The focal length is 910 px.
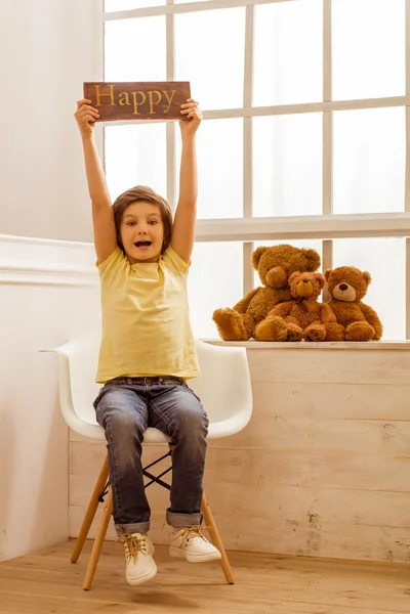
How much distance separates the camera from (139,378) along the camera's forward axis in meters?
2.32

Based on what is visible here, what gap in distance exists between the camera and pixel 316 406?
2.54 metres

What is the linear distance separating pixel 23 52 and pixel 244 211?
2.85 ft

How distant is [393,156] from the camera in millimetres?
2807

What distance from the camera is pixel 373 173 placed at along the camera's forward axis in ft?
9.28

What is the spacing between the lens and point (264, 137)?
2.95 m

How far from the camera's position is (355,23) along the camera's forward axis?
9.41 feet

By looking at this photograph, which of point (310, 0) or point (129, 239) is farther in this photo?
point (310, 0)

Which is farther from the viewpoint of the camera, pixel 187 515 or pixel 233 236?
pixel 233 236

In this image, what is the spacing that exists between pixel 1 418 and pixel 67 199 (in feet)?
2.88

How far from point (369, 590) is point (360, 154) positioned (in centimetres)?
134

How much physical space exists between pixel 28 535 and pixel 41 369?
48 centimetres

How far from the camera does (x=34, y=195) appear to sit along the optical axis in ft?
9.63

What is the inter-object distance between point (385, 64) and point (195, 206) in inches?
33.4

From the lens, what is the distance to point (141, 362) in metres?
2.32

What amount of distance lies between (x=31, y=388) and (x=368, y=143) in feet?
4.20

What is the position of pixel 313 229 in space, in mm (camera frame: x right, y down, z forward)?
(338, -242, 2834)

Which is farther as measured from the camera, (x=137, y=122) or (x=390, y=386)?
(x=137, y=122)

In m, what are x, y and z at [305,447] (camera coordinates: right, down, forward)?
(0.28, 0.40, 2.54)

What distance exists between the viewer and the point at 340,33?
2883 millimetres

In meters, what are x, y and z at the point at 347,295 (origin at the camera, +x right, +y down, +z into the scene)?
(0.42, -0.03, 2.67)
